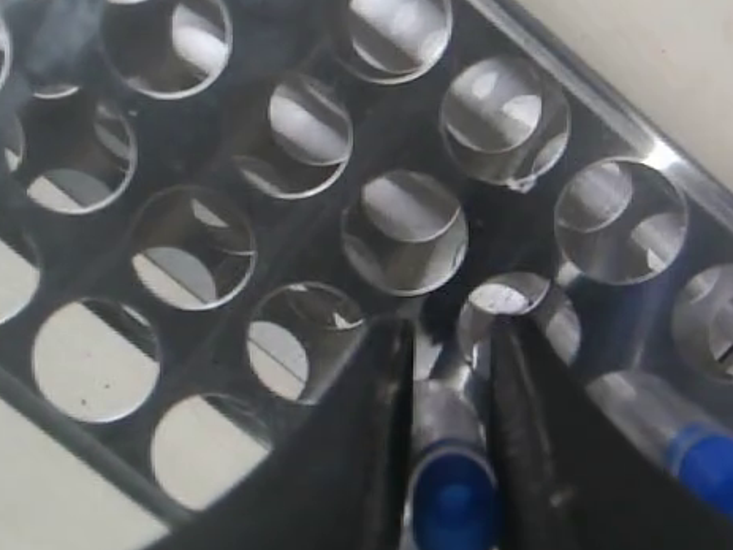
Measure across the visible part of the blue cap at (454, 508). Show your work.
Real size ≈ 1.0 cm
Opposite edges: (412, 508), (496, 508)
Size in pixels = 496 − 412 = 84 px
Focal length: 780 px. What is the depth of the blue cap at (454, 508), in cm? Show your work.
Distance from the camera = focal length × real size ÷ size in pixels = 780 × 1.0 ÷ 84 = 9.3 cm
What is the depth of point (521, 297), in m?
0.137
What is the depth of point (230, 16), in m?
0.129
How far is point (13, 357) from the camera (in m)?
0.135
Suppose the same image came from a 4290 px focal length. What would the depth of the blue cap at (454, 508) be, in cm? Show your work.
Distance from the camera = focal length × real size ÷ size in pixels = 4290 × 1.0 ÷ 84 = 51.1 cm
